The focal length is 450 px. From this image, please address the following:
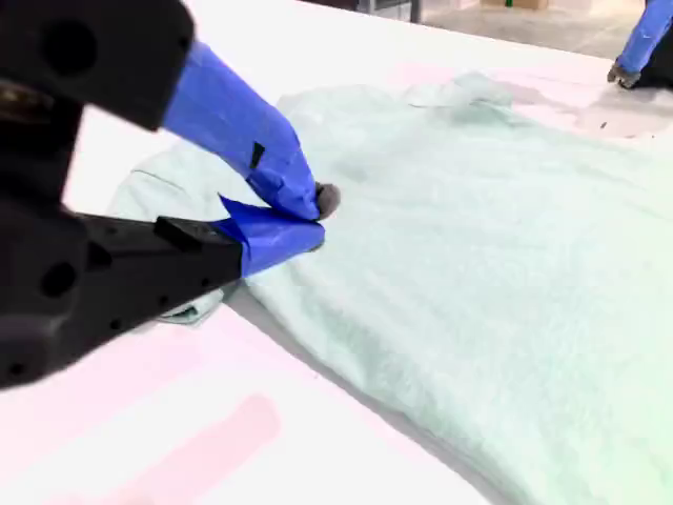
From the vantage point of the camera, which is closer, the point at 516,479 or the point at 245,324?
the point at 516,479

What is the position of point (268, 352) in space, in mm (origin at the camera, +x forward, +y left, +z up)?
(154, 31, -41)

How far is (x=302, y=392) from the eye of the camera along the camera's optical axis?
14.2 cm

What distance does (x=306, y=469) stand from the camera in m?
0.123

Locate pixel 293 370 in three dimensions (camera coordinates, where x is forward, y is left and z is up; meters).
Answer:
(0.148, 0.022, -0.046)

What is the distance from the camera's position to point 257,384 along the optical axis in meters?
0.144

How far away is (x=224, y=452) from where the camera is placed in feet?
0.414

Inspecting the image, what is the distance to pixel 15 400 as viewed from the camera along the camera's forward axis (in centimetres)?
13.7

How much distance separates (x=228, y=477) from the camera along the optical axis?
12.1 centimetres

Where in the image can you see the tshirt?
(473, 241)

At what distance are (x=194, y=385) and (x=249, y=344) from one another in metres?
0.022

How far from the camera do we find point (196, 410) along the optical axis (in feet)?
0.446

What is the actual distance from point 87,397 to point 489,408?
118 millimetres

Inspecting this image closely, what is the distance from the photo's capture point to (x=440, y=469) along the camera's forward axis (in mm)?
125

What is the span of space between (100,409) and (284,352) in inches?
2.16

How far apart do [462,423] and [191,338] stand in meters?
0.094
